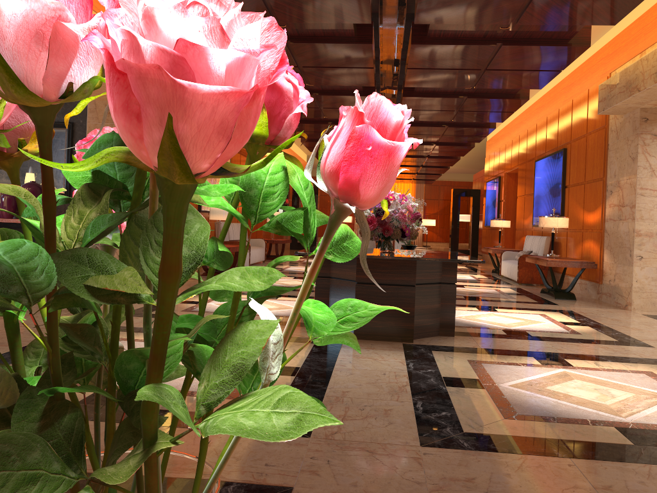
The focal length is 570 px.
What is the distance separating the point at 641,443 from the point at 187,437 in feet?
7.07

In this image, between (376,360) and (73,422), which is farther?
(376,360)

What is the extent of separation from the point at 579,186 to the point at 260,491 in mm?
9039

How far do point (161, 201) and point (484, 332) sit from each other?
18.3 ft

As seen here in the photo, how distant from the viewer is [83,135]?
980 centimetres

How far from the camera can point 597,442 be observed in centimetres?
272

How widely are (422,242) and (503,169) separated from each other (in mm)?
16536

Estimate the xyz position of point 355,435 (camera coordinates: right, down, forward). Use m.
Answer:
(0.13, 1.00, 2.68)

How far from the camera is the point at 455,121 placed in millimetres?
11962

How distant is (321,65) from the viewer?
8227mm

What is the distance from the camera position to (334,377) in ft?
12.1

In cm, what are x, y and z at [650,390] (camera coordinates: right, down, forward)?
(209, 108, 369)

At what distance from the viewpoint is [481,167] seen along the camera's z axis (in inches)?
1130

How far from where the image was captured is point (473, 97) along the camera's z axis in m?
9.87

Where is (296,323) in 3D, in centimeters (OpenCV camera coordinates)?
(-2, 7, 39)

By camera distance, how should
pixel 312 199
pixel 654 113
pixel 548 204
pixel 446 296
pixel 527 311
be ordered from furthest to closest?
pixel 548 204
pixel 654 113
pixel 527 311
pixel 446 296
pixel 312 199

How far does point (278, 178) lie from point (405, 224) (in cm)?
516

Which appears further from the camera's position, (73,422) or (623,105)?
(623,105)

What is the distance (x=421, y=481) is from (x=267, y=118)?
2168mm

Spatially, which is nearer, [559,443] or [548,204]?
[559,443]

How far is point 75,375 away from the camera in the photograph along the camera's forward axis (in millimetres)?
320

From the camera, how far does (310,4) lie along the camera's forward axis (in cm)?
594

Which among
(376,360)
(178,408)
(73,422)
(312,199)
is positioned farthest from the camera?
(376,360)
